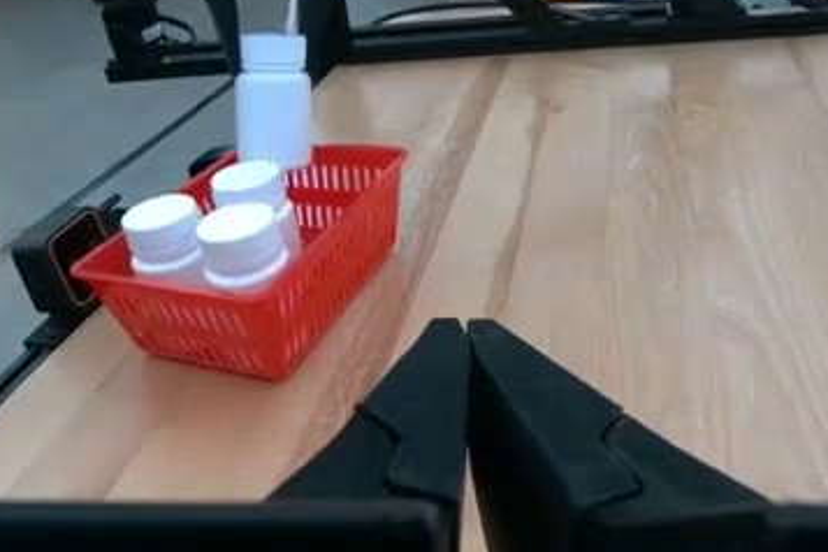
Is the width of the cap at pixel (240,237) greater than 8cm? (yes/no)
No.
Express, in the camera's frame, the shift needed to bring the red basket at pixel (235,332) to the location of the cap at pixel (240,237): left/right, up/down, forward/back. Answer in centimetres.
right: 0.3, up: 4.2, back: 0.3
